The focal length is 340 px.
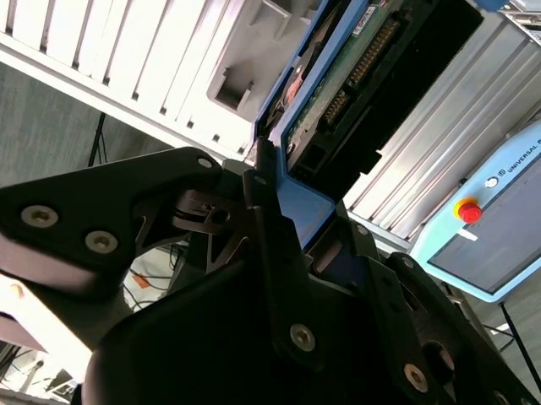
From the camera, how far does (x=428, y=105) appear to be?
447 mm

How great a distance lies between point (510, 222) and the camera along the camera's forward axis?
50.6 centimetres

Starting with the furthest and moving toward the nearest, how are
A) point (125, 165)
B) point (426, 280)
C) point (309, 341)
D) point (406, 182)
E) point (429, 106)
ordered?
point (406, 182) > point (429, 106) > point (426, 280) > point (125, 165) > point (309, 341)

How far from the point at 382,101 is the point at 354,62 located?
0.017 m

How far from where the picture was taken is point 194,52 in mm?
417

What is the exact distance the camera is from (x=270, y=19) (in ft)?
1.259

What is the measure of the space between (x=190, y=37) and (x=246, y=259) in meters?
0.393

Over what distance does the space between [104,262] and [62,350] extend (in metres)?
0.020

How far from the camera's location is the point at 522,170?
0.460 m

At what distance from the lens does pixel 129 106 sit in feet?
1.480

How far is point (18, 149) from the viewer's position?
1363 millimetres

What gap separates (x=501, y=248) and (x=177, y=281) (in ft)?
3.344

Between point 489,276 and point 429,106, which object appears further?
point 489,276

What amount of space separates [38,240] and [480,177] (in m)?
0.522

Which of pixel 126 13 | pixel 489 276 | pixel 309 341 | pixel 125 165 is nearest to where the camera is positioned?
pixel 309 341

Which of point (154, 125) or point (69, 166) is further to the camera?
point (69, 166)

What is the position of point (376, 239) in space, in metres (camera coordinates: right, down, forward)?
(0.180, 0.067, 0.564)

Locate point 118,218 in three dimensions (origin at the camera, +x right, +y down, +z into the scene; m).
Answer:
(-0.035, 0.005, 0.078)

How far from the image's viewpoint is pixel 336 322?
0.277 feet

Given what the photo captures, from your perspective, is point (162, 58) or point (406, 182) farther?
point (406, 182)

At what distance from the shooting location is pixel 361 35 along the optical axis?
0.126 m

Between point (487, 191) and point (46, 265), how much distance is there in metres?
0.538

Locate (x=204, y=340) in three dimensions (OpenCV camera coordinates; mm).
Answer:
(-13, 28, 66)
